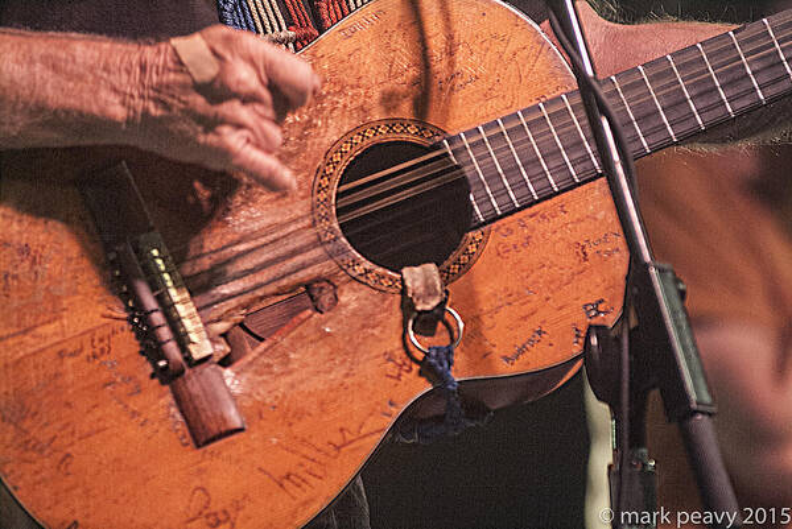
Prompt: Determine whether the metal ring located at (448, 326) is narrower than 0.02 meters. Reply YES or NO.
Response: NO

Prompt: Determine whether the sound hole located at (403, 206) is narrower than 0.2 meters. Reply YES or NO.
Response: YES

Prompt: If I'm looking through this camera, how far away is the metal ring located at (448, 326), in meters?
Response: roughly 0.528 meters

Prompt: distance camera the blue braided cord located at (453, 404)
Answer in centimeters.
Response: roughly 53.7 centimeters

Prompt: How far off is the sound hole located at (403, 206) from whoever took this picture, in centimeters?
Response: roughly 56.9 centimeters

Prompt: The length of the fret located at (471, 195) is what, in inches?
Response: roughly 2.3 inches

